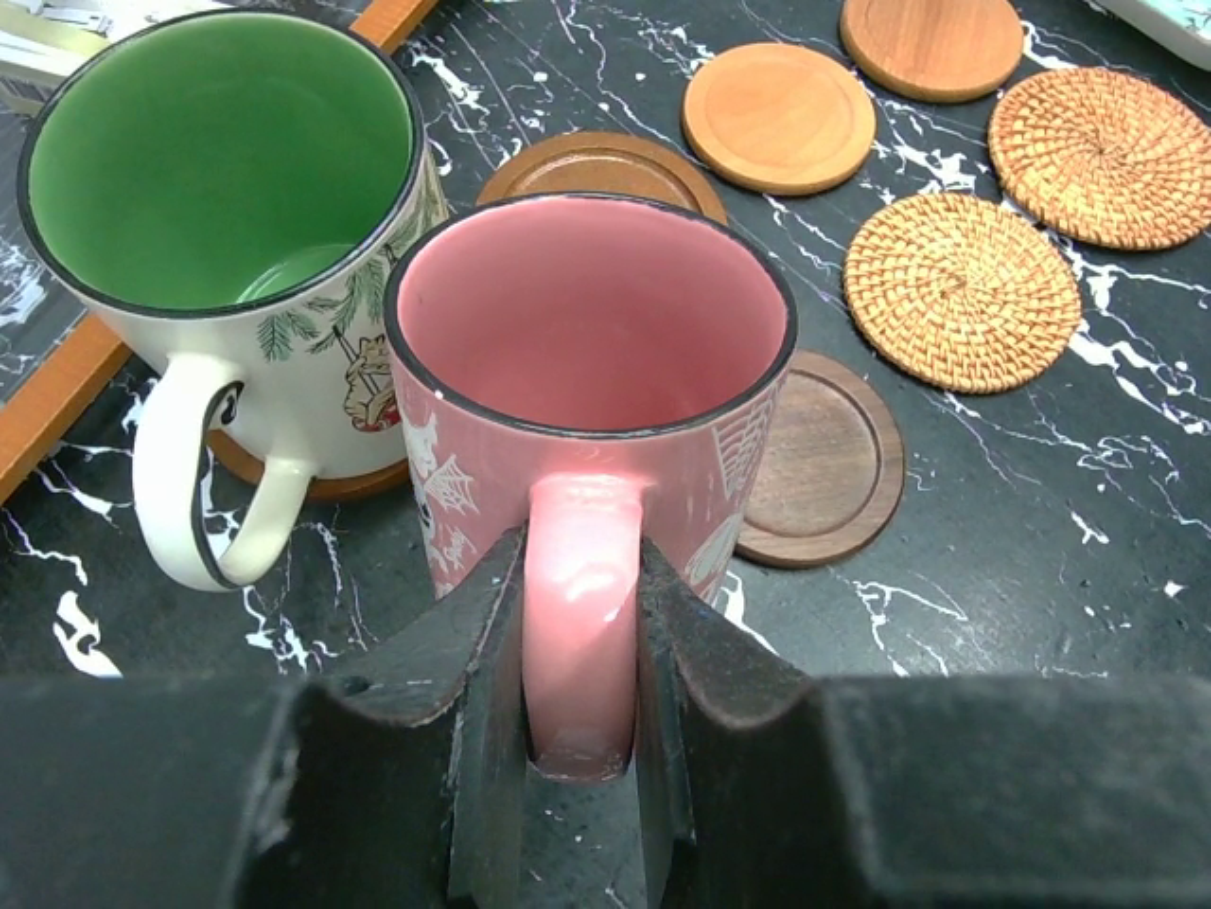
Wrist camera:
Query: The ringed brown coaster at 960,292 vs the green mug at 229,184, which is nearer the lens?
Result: green mug
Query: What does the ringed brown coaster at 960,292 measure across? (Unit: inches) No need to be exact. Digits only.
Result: 4
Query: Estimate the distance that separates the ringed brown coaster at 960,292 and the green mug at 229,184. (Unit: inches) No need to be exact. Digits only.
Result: 11
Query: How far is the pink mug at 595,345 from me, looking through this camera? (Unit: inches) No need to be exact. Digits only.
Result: 8
